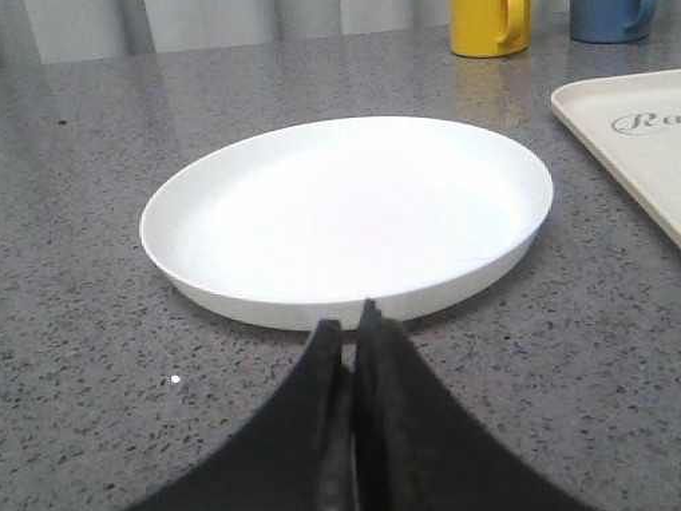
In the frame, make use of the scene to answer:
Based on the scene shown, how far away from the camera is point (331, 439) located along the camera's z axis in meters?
0.083

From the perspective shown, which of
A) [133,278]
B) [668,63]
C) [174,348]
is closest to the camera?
[174,348]

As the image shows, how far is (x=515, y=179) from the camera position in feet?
1.023

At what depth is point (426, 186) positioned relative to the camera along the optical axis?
337mm

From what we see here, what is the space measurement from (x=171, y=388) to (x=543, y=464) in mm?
122

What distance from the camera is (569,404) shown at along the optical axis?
0.651 ft

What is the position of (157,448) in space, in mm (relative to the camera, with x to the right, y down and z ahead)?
(-55, 58, 204)

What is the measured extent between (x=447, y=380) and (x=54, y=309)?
0.551 ft

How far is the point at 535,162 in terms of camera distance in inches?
12.00

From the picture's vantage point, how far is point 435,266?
269 mm

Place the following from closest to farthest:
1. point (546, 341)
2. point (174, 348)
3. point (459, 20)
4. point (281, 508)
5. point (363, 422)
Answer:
point (281, 508)
point (363, 422)
point (546, 341)
point (174, 348)
point (459, 20)

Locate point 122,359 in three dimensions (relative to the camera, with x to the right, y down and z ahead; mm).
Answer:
(-79, 37, 245)

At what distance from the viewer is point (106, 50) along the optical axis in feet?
2.310

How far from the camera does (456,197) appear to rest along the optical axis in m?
0.322

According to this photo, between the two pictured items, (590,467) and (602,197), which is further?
(602,197)

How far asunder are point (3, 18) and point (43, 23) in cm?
5.5

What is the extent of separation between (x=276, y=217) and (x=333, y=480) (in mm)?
257

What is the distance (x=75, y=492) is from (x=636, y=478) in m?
0.153

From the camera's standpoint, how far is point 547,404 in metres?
0.200

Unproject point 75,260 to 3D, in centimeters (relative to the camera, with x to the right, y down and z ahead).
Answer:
(-12.5, 0.2, 31.7)

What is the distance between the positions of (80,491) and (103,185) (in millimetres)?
240

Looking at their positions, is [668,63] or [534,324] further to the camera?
[668,63]
